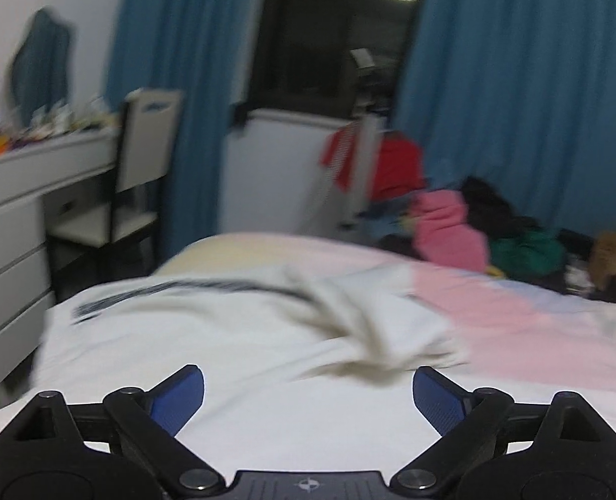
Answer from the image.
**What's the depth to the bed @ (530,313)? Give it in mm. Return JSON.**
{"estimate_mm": 613}

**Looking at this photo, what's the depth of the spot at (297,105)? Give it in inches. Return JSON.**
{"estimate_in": 70}

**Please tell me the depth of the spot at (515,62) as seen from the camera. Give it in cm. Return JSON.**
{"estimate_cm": 144}

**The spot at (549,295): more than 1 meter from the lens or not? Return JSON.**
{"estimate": false}

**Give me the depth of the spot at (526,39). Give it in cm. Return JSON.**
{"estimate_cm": 138}

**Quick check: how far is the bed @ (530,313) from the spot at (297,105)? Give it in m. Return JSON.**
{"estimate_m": 1.52}

